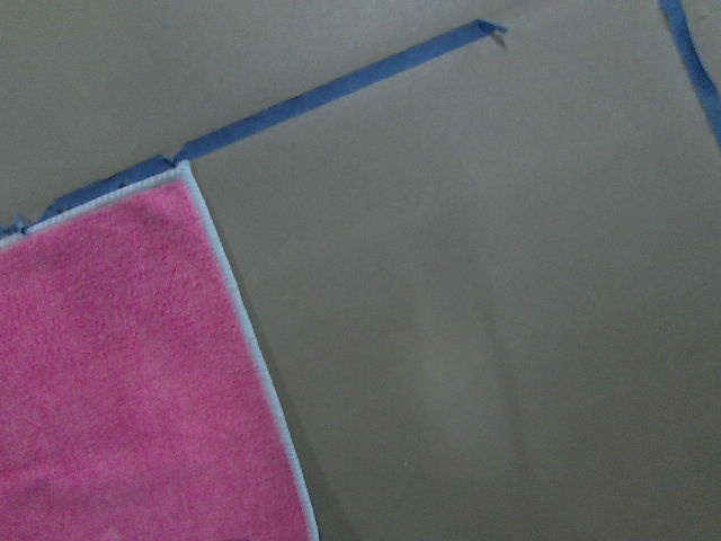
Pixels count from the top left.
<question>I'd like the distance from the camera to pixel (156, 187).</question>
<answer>approximately 10.8 inches</answer>
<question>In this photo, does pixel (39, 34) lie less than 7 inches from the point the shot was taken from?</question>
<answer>no</answer>
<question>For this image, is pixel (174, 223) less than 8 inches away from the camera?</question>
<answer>no</answer>
